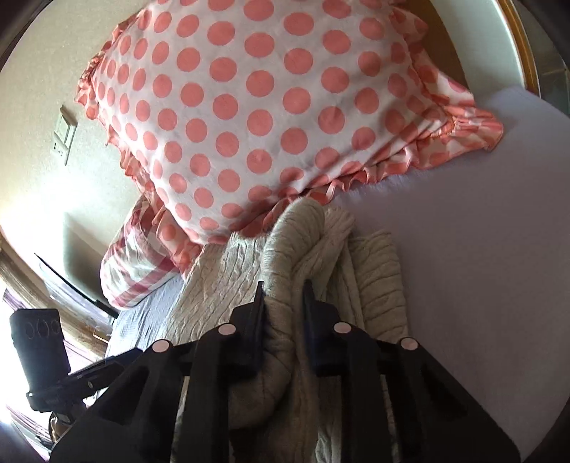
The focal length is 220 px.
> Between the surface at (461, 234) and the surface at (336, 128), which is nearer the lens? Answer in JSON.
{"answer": "surface at (461, 234)"}
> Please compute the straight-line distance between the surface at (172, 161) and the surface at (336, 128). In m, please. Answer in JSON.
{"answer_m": 0.197}
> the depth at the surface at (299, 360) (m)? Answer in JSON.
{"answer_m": 0.089}
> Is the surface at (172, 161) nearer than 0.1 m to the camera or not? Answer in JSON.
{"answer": false}
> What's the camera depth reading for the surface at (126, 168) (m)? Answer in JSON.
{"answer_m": 0.298}
